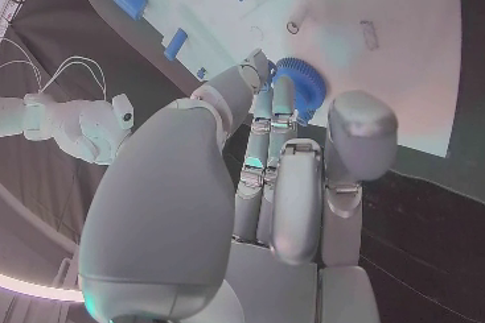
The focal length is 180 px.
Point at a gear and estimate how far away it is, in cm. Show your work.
Pixel: (299, 85)
Edges: (287, 58), (316, 108)
Span in pixels = √((316 − 287)² + (108 − 58)²) = 58 px
Physical span ≈ 5.2 cm
Distance from the camera = focal length × physical span ÷ span in pixels = 180 × 5.2 ÷ 58 = 16.1 cm
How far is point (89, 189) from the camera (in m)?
1.102
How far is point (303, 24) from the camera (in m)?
0.122
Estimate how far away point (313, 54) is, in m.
0.141
